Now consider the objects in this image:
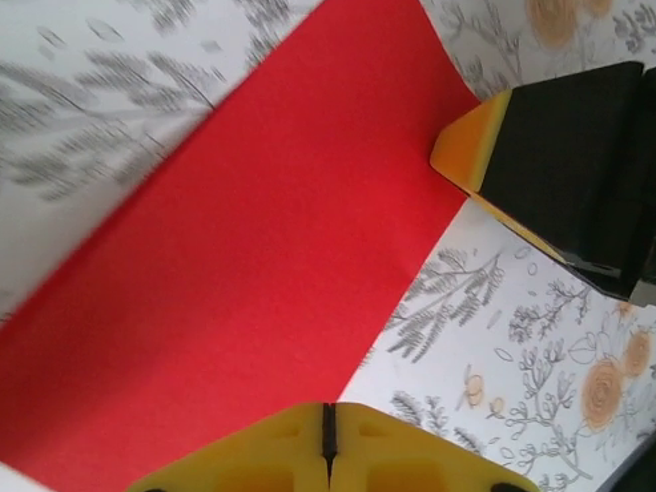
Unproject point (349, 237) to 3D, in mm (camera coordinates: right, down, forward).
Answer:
(7, -3, 180)

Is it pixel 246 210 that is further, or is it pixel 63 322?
pixel 246 210

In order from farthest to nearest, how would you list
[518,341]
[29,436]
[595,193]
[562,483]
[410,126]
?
[562,483] → [518,341] → [410,126] → [595,193] → [29,436]

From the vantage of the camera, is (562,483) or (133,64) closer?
(133,64)

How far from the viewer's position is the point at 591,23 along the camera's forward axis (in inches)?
10.10

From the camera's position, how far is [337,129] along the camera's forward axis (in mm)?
175

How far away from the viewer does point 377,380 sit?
19.4 centimetres

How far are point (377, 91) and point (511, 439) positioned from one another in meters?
0.17

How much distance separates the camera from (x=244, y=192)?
0.16 meters

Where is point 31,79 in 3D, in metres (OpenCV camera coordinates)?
(-0.073, -0.041, 0.125)

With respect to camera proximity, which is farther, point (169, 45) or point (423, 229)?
point (423, 229)

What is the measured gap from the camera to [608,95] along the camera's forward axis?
0.15 m

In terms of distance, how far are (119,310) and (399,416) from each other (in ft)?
0.38

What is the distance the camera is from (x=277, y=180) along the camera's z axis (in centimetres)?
16.3

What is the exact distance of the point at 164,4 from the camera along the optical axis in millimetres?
141

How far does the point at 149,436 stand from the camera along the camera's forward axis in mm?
145

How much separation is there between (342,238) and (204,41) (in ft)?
0.25

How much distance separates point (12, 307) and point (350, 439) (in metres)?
0.10

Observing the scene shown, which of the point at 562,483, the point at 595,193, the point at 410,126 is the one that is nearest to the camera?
the point at 595,193

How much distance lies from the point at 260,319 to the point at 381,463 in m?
0.10

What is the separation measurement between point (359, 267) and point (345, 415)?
0.10 meters

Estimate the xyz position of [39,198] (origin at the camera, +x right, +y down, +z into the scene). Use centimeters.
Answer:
(-7.2, -1.2, 12.7)

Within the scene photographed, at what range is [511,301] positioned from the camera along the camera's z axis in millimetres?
235
